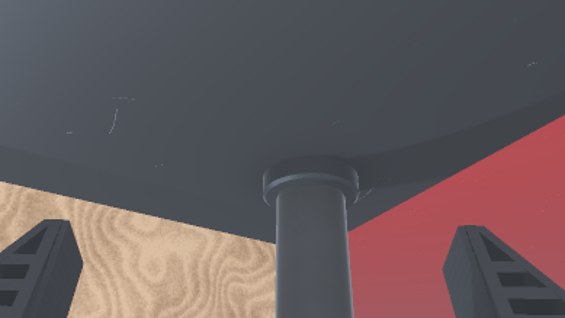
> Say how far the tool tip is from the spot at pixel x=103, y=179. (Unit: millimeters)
442mm.
